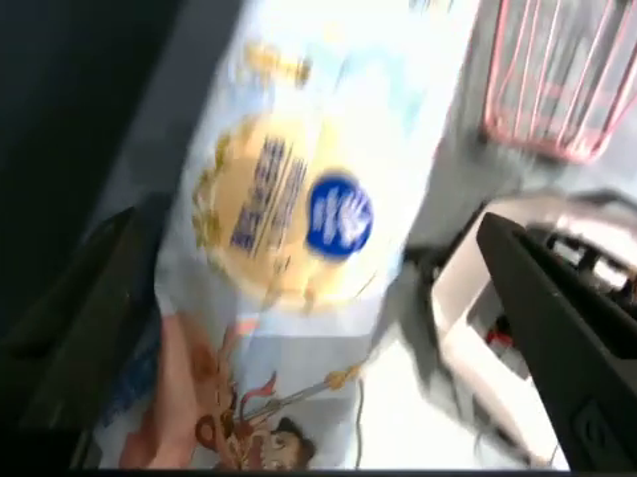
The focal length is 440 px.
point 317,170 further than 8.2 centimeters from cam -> yep
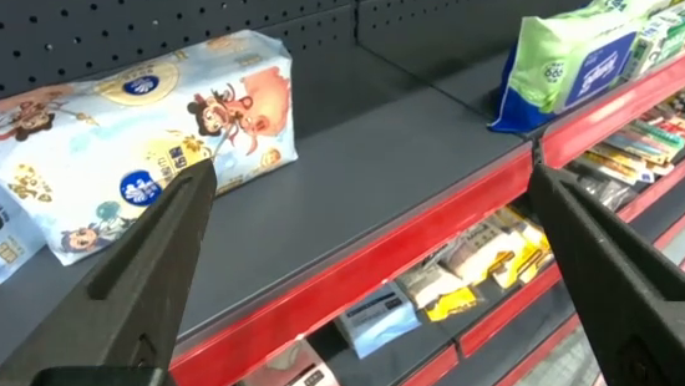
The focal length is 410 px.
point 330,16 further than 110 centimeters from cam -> nope
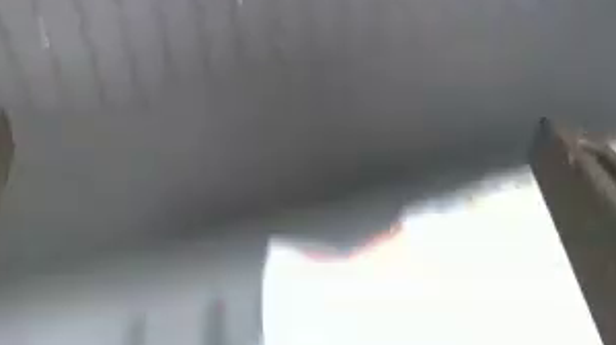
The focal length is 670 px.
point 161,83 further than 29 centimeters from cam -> yep
